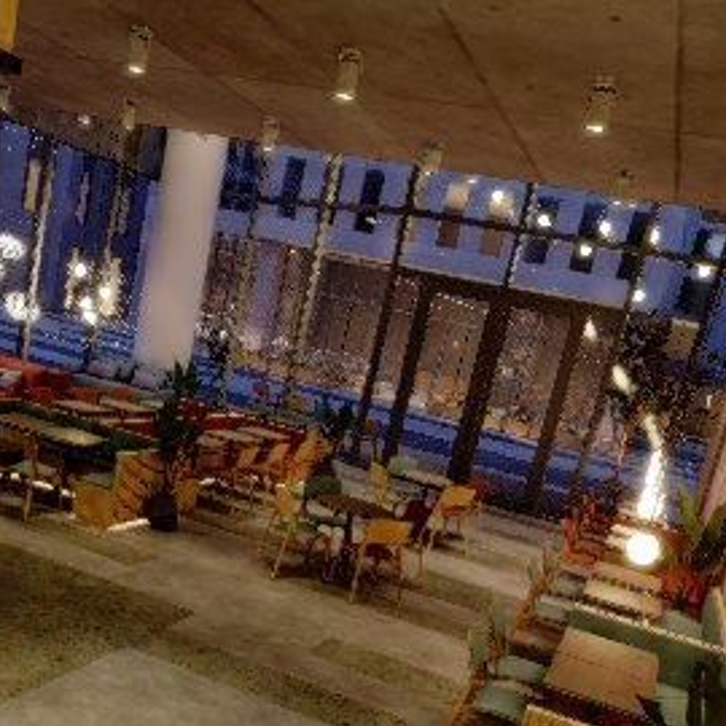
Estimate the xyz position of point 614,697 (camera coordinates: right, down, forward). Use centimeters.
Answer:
(147, 198, 485)

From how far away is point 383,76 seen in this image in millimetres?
7939

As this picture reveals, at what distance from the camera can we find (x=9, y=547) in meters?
7.34

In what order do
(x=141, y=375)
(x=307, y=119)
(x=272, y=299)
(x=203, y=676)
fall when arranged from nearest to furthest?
(x=203, y=676) < (x=307, y=119) < (x=141, y=375) < (x=272, y=299)

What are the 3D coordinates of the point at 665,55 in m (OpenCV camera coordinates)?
(1.92, -1.89, 6.08)

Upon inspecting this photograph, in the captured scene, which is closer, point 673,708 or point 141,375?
point 673,708

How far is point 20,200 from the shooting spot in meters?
49.3

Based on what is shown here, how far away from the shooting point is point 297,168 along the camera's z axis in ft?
145

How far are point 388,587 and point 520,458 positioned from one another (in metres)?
18.9

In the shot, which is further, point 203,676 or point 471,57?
point 471,57

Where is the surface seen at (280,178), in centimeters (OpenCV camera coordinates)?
(-404, -832, 4307)

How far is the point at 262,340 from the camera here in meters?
44.3

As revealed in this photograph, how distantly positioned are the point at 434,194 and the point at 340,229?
4647mm

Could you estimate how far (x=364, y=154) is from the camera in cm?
1157

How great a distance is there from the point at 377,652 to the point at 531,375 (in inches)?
1605

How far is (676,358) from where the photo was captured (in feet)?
221

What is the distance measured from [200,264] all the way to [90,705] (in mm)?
13957

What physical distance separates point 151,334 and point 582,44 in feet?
43.0

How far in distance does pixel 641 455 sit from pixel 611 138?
107 ft

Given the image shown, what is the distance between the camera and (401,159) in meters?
11.4

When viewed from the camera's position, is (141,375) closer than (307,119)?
No

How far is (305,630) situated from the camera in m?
6.92

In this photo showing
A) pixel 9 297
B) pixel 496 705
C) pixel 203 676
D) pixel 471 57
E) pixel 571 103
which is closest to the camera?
pixel 496 705
